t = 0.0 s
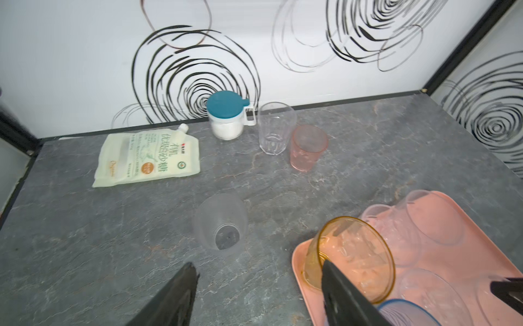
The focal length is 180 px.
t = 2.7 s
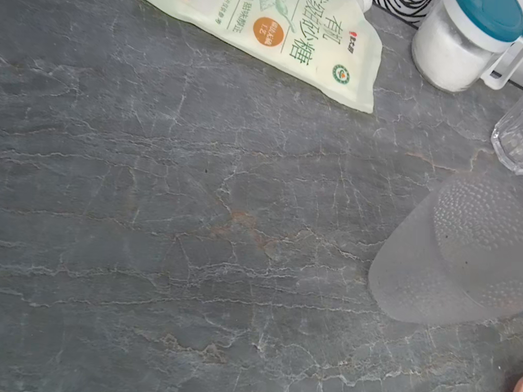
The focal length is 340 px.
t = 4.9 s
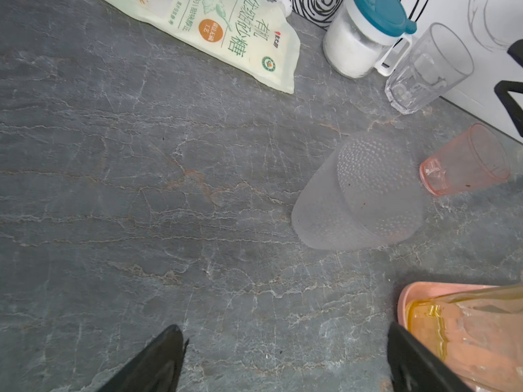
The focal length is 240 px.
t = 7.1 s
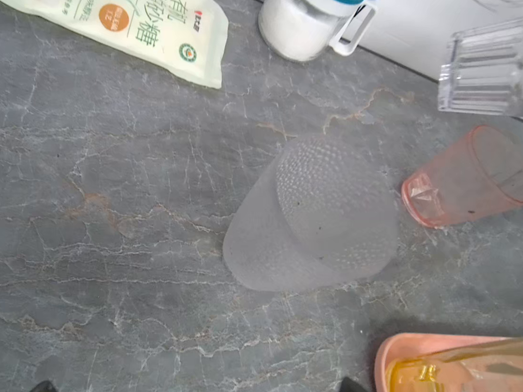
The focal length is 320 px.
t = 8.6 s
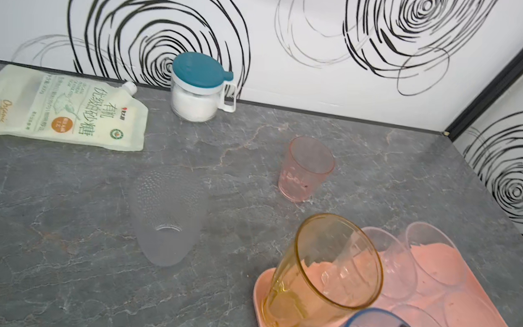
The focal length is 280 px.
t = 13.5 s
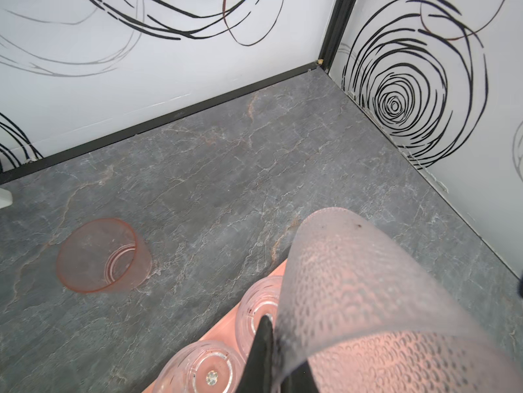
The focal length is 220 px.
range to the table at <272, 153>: 41.4 centimeters
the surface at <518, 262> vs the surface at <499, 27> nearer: The surface at <499, 27>
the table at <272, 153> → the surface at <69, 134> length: 34.2 centimeters
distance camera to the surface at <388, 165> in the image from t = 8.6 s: 60.0 centimeters
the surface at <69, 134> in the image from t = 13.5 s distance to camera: 39.4 centimeters
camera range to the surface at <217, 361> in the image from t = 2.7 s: 20.5 centimeters
